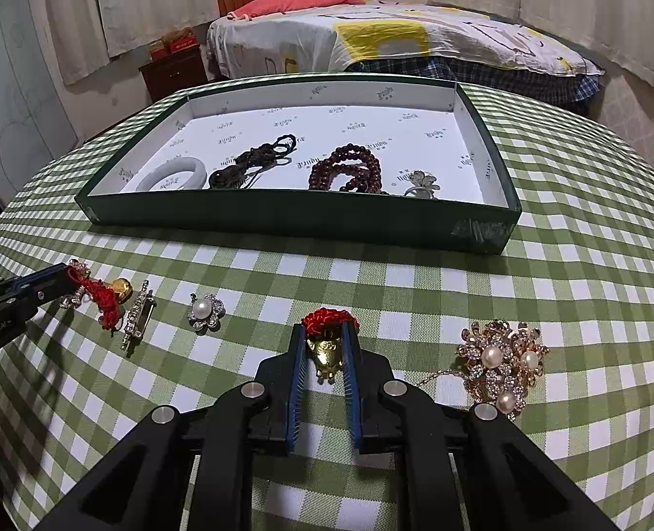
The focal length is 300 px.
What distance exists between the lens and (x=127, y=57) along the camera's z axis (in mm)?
1482

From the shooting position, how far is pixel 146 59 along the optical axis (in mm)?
1586

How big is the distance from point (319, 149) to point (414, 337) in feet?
0.57

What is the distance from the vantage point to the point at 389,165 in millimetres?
209

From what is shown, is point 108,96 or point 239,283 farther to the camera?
point 108,96

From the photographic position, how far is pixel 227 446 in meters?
0.05

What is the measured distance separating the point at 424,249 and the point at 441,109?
0.20 m

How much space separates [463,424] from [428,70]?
676mm

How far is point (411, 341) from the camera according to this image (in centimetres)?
12.7

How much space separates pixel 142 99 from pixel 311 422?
273.4 centimetres

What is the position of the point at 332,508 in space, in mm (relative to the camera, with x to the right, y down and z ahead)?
(2, 94, 85)

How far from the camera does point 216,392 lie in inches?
4.68

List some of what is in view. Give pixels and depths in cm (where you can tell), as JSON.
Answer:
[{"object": "red cord knot", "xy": [327, 317]}, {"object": "large pearl cluster brooch", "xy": [501, 366], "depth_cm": 10.2}, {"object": "tray", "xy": [301, 221], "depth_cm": 16.1}]

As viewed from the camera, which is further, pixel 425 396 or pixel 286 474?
pixel 286 474

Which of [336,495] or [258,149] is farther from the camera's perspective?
[258,149]

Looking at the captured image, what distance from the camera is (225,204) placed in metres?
0.16

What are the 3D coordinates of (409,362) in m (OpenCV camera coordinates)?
(0.036, 0.042, 0.121)

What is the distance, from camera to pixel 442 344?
12.4 centimetres
